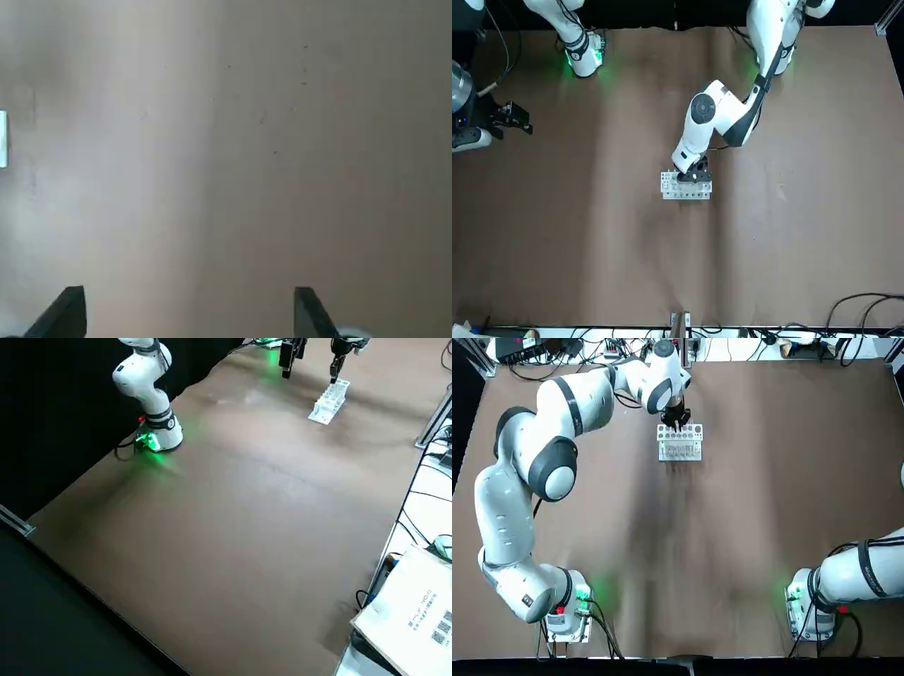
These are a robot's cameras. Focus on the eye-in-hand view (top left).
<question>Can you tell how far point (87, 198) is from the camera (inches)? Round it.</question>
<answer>24 inches.</answer>
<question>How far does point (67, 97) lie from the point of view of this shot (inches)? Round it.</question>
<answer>23 inches.</answer>
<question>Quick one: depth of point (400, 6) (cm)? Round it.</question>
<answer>53 centimeters.</answer>
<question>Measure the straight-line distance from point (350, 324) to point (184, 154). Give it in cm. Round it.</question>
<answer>42 centimeters.</answer>
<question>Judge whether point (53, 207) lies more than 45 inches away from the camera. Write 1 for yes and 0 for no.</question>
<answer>0</answer>
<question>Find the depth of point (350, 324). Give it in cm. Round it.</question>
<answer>63 centimeters.</answer>
